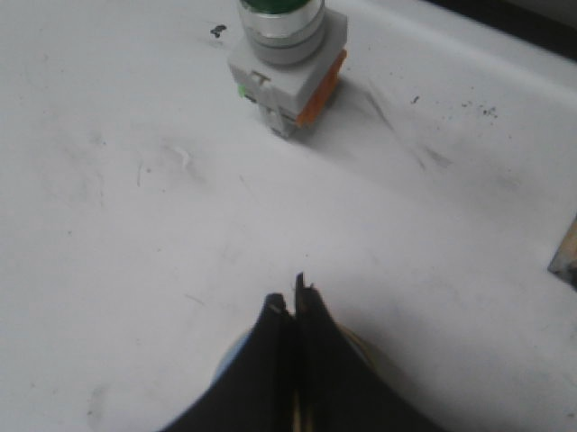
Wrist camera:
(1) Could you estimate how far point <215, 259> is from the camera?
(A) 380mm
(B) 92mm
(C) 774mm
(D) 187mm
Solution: D
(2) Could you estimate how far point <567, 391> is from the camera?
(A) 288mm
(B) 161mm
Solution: B
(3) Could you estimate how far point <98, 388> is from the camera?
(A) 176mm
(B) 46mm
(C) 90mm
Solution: A
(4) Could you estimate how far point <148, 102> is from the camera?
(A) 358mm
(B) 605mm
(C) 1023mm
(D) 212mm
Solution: D
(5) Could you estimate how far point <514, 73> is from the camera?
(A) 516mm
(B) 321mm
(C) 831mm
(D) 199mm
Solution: D
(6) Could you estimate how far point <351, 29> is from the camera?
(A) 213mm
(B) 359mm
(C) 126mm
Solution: A
